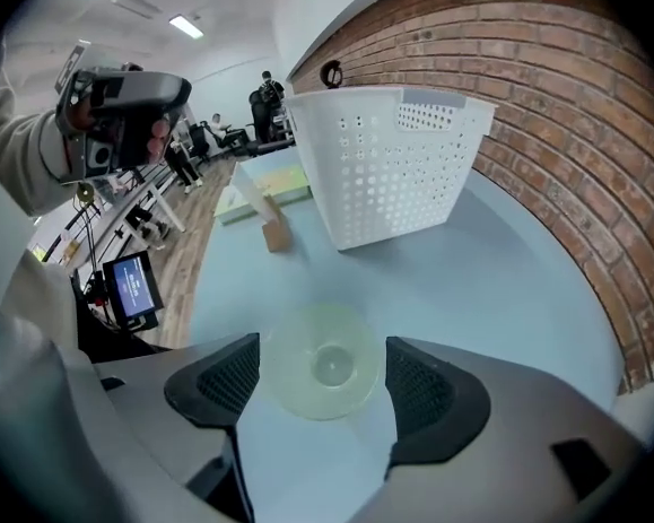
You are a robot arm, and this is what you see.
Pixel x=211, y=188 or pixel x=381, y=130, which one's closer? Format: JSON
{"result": "pixel x=381, y=130"}
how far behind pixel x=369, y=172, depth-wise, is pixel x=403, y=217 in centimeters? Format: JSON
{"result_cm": 7.3}
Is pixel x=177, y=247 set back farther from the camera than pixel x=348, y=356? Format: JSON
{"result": true}
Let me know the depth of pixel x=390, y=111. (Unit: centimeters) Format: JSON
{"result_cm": 12.0}
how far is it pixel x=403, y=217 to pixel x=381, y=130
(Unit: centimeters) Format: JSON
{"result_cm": 14.1}
